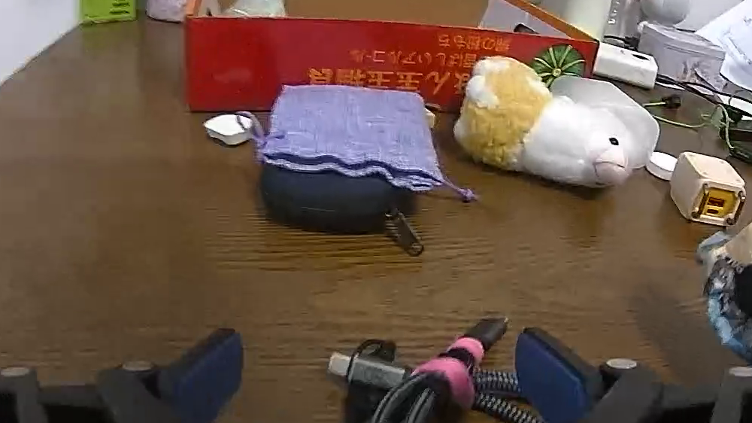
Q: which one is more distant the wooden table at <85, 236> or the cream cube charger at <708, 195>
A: The cream cube charger
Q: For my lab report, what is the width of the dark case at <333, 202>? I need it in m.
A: 0.031m
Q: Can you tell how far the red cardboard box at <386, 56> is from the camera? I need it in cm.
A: 40.6cm
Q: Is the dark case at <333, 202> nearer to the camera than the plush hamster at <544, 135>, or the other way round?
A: The dark case
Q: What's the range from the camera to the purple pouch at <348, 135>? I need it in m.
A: 0.296m
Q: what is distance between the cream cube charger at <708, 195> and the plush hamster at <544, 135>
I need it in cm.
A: 12.1cm
